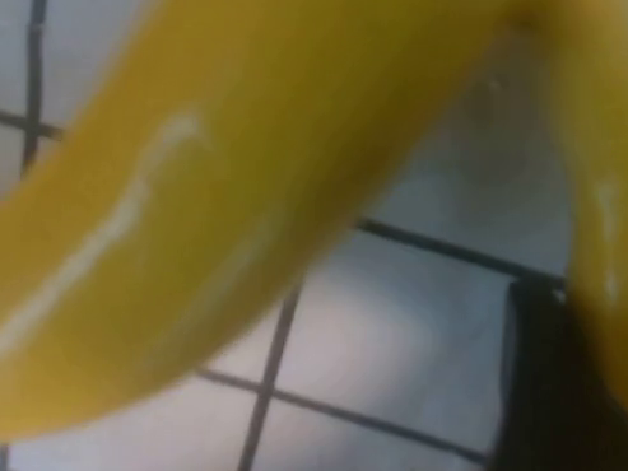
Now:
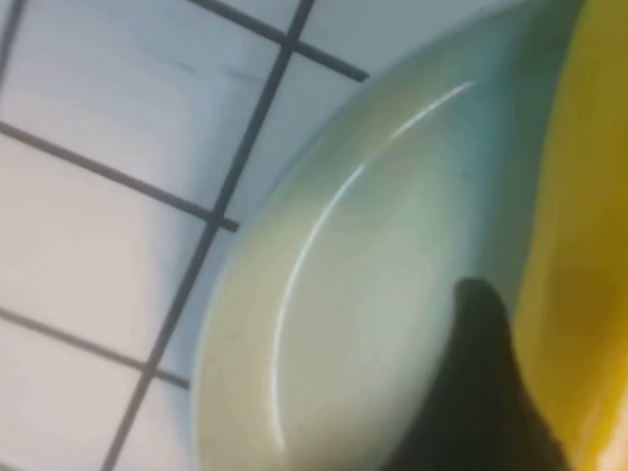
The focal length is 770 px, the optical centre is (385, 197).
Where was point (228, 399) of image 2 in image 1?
out of view
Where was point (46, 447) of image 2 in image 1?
out of view
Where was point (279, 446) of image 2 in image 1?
out of view
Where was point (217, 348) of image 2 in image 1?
out of view
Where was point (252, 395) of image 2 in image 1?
out of view
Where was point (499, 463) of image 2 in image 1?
on the gripper
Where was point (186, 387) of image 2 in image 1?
out of view
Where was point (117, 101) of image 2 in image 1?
out of view
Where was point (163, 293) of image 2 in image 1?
out of view
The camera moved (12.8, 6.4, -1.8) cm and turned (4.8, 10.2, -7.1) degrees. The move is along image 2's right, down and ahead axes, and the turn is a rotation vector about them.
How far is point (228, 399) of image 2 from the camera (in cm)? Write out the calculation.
Same point in image 1: out of view, so can't triangulate
Estimated depth ≈ 18.3 cm
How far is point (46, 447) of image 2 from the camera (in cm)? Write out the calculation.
Same point in image 1: out of view, so can't triangulate
Estimated depth ≈ 20.1 cm
